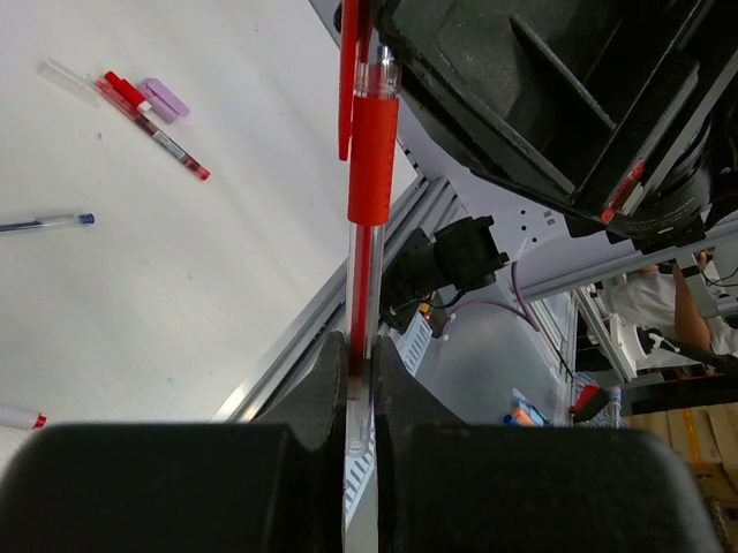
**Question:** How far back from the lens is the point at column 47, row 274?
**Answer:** ~30.2 cm

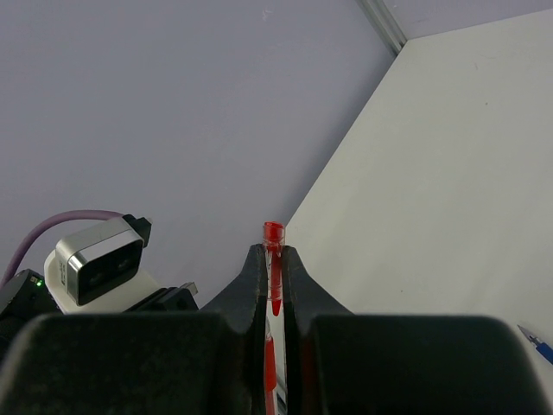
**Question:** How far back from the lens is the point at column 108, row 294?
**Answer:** ~21.5 cm

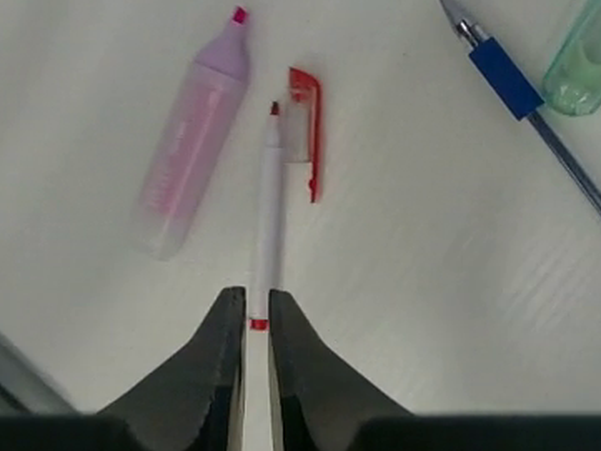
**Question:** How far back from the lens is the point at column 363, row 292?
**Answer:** ~24.8 cm

